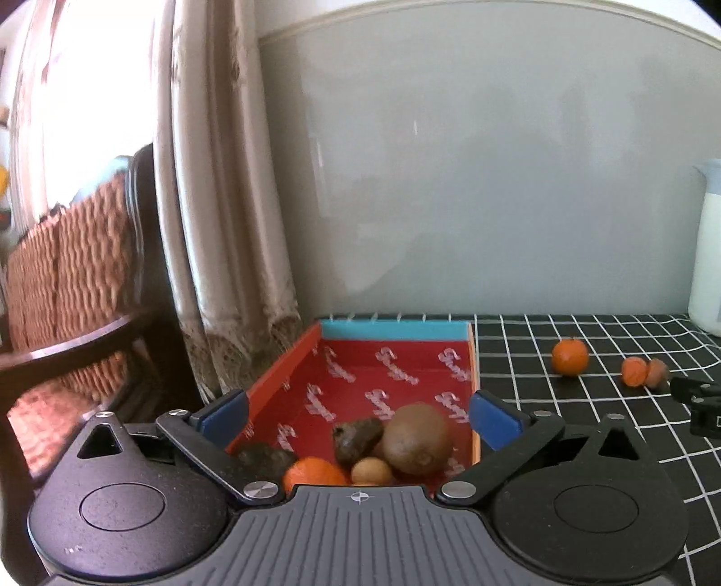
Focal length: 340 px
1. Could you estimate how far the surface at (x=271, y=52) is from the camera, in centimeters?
47.6 cm or so.
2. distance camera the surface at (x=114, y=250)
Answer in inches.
Looks like 21.6 in.
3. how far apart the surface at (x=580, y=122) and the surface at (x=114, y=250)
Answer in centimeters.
I'd say 86.7 cm.
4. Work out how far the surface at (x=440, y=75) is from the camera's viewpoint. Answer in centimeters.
41.6 cm.
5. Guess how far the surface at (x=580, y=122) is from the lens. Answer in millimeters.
Looks like 367 mm.
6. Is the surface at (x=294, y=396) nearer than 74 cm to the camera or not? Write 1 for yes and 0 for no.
1
